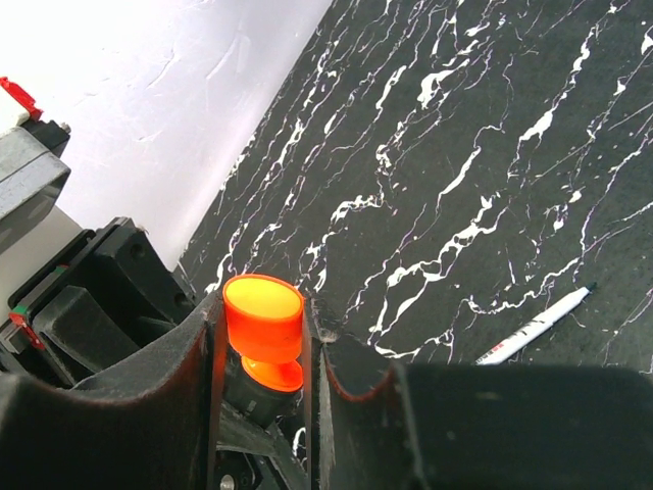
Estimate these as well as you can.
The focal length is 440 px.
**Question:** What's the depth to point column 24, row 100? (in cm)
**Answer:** around 16.0 cm

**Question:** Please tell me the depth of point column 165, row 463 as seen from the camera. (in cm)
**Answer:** around 6.4 cm

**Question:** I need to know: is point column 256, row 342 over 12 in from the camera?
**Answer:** nope

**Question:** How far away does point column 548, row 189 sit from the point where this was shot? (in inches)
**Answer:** around 13.1 in

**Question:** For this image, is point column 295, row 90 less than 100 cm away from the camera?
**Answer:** yep

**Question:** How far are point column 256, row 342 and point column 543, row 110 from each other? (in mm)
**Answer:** around 320 mm

